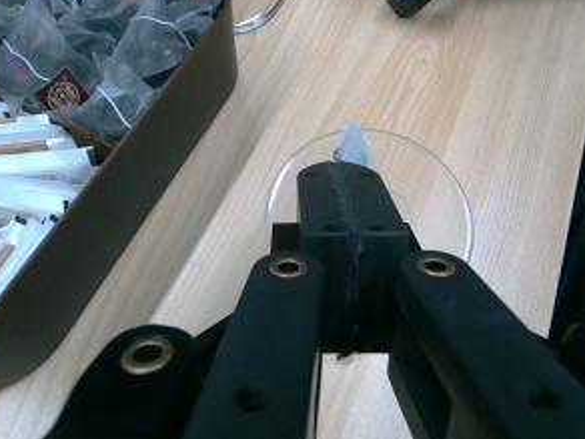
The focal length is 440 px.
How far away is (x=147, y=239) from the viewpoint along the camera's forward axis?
0.239 m

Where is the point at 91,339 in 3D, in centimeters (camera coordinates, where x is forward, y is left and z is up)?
(21.7, 9.9, -5.9)

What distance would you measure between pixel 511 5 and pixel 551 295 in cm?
22.7

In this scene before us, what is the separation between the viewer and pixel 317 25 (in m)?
0.309

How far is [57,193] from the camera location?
192 millimetres

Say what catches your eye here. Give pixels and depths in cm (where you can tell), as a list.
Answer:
- small pale packet (355, 147)
- wooden worktop (503, 83): 29.3 cm
- brown box (183, 141): 24.3 cm
- clear round cup (441, 185)

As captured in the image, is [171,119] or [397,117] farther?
[397,117]

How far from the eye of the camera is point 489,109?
28.4 centimetres

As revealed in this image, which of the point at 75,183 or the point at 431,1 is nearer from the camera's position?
the point at 75,183

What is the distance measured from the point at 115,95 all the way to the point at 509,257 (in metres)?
0.224

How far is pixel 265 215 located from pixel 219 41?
97mm

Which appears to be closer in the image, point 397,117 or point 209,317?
point 209,317

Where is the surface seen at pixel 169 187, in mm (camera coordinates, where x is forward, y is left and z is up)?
(252, 71, 18)

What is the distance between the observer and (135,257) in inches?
9.23

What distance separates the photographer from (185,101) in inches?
8.79

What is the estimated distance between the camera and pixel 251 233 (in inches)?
9.55

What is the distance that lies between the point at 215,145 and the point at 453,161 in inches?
5.78

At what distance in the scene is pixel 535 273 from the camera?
0.239 m
